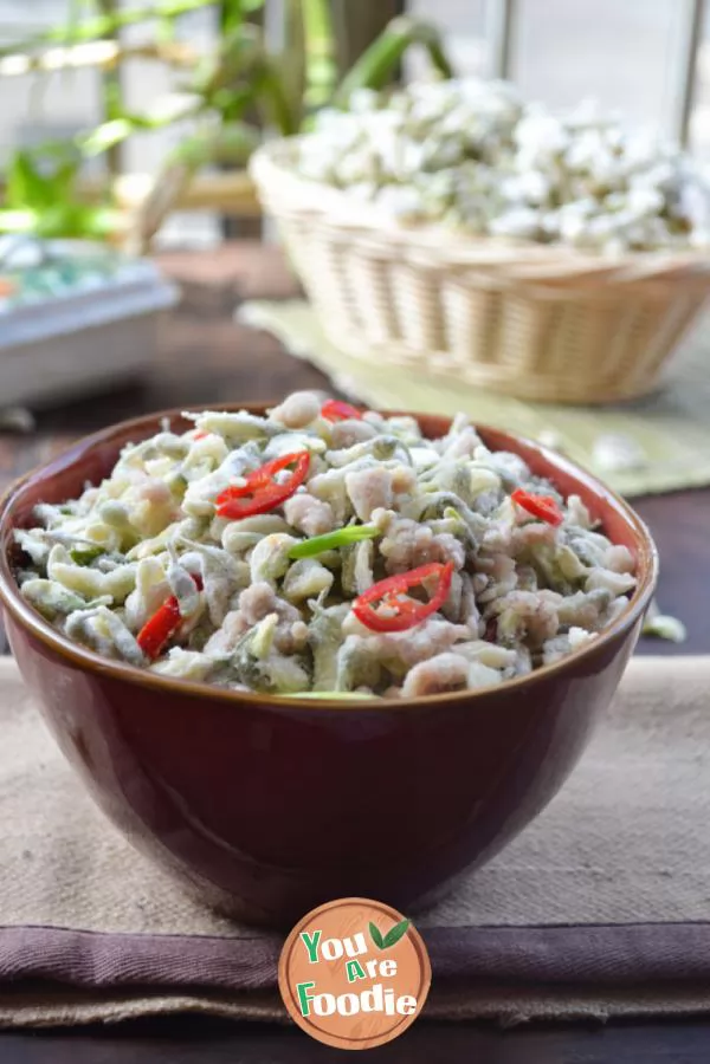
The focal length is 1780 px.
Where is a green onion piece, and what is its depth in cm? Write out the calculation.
Pixel: (333, 540)
Opposite edges: (289, 553), (379, 529)
Span in the image = sqrt((379 - 289)^2 + (553 - 529)^2) = 93 px
Real span: about 1.9 cm
Distance = focal length * real span / span in the image = 1780 * 1.9 / 93 = 36.4 cm
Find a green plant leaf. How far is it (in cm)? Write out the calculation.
Pixel: (392, 56)
Opposite edges: (336, 93), (438, 31)
Span in the image = sqrt((438 - 336)^2 + (93 - 31)^2) = 119 px
Real span: about 5.4 cm
Distance = focal length * real span / span in the image = 1780 * 5.4 / 119 = 80.8 cm
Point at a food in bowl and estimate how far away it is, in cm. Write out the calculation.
Pixel: (322, 558)
Opposite edges: (19, 544), (630, 568)
Span in the image = sqrt((630 - 19)^2 + (568 - 544)^2) = 611 px
Real span: about 12.6 cm
Distance = focal length * real span / span in the image = 1780 * 12.6 / 611 = 36.7 cm
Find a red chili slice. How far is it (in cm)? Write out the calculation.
Pixel: (397, 603)
Opposite edges: (359, 620), (452, 572)
Span in the image = sqrt((452 - 359)^2 + (620 - 572)^2) = 105 px
Real span: about 2.1 cm
Distance = focal length * real span / span in the image = 1780 * 2.1 / 105 = 35.6 cm
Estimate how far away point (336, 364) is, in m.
0.696
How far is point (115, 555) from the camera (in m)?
0.381
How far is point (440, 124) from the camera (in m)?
0.685
